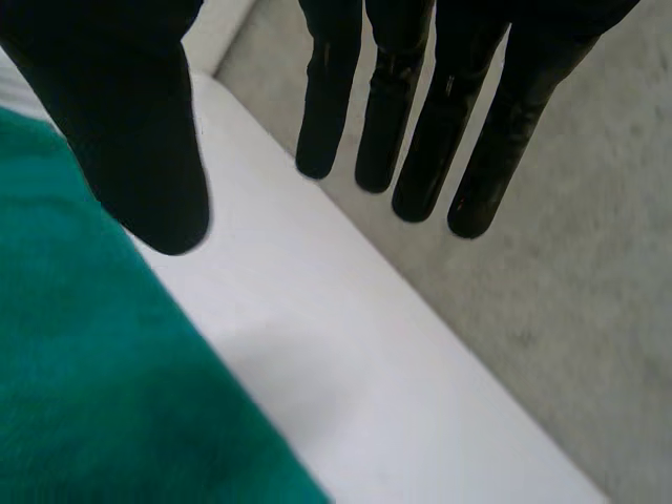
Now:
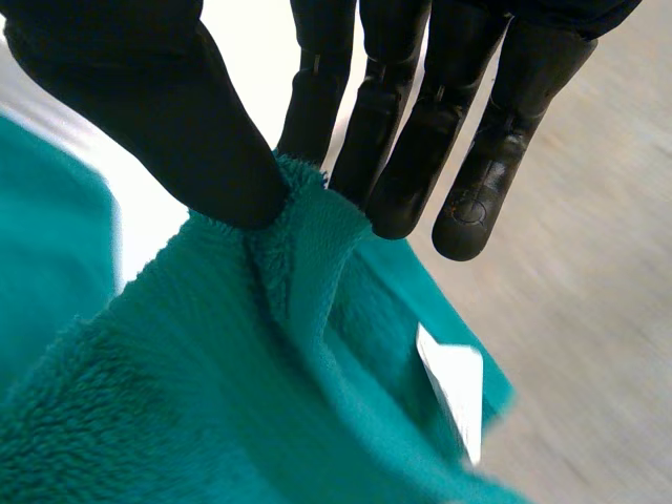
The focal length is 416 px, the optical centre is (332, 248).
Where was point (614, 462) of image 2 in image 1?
[570, 237]
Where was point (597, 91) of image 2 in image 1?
out of view
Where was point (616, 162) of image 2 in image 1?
out of view
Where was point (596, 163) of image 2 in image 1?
out of view
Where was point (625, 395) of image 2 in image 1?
[569, 181]
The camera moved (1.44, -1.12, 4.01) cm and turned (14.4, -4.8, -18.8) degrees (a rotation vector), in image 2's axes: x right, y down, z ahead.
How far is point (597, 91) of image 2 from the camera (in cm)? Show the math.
In image 1: out of view, so can't triangulate
Estimated depth ~ 61.2 cm
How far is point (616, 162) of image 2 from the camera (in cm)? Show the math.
In image 1: out of view, so can't triangulate
Estimated depth ~ 56.1 cm
